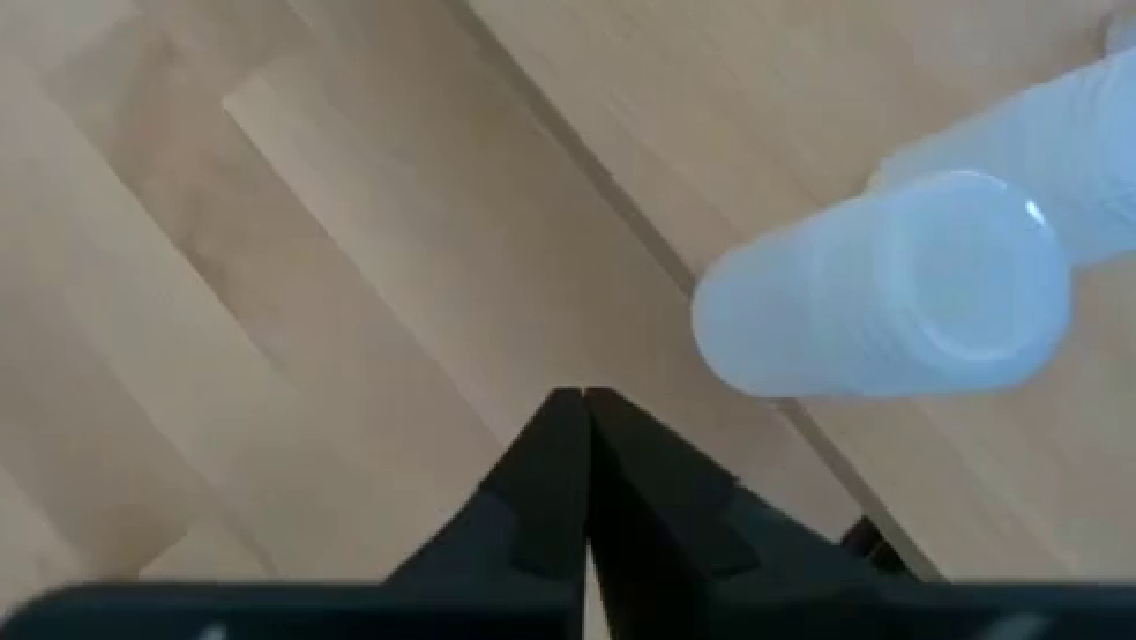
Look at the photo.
> How wide is the white bottle at (901, 296), for grasping purposes, in mm? Format: JSON
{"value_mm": 30}
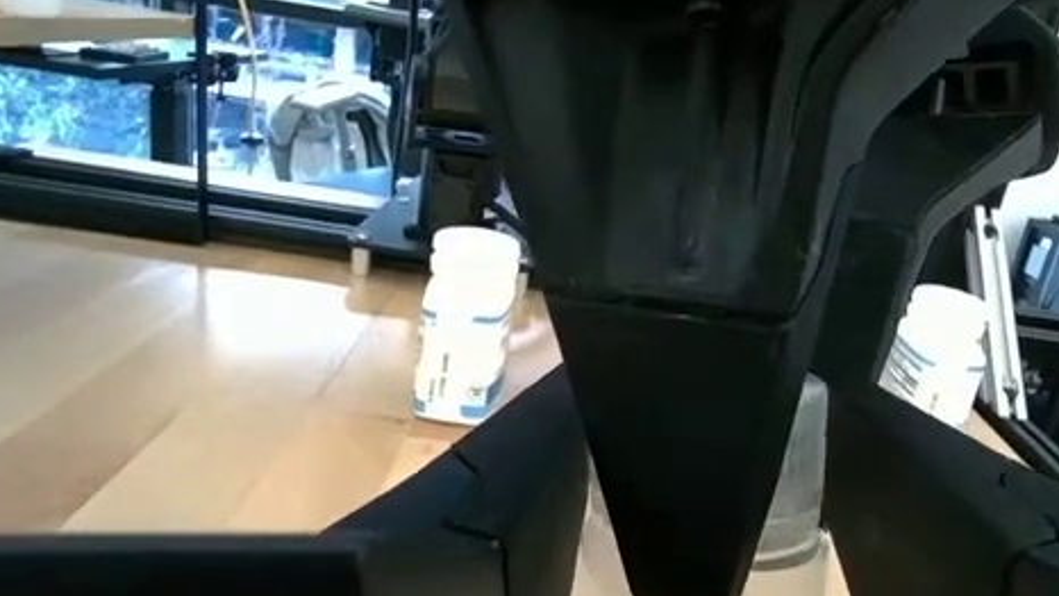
> How wide is the bottle at (471, 287), for grasping purposes, in mm? Format: JSON
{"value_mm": 38}
